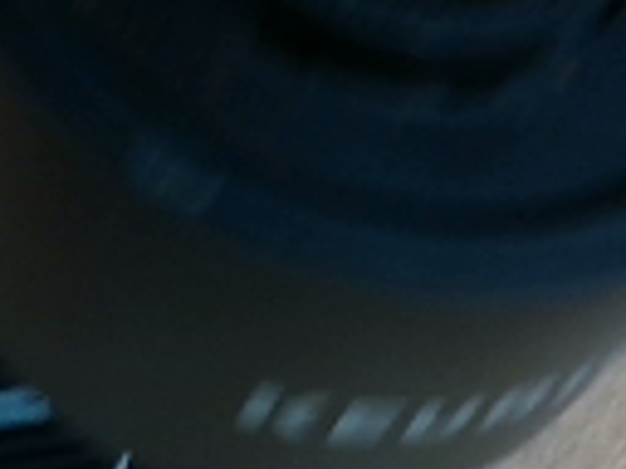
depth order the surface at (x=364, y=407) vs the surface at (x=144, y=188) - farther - the surface at (x=364, y=407)
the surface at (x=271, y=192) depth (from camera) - 15.7 centimetres
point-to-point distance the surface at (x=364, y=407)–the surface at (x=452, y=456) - 2.6 centimetres
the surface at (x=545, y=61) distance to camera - 18.0 centimetres
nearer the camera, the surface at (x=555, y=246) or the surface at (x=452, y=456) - the surface at (x=555, y=246)
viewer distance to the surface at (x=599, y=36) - 18.6 centimetres
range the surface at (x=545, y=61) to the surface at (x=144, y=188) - 5.3 centimetres
